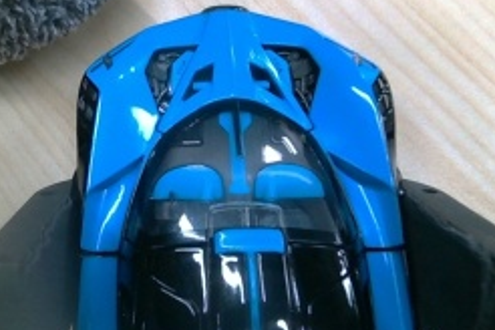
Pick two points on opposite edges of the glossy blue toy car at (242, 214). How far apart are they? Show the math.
Physical size ≈ 5.4 cm
Endpoints: (83, 214), (399, 214)
Size in the image = 399 - 83 = 316 px
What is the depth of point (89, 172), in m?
0.078
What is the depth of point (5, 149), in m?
0.116
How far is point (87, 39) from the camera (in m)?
0.126
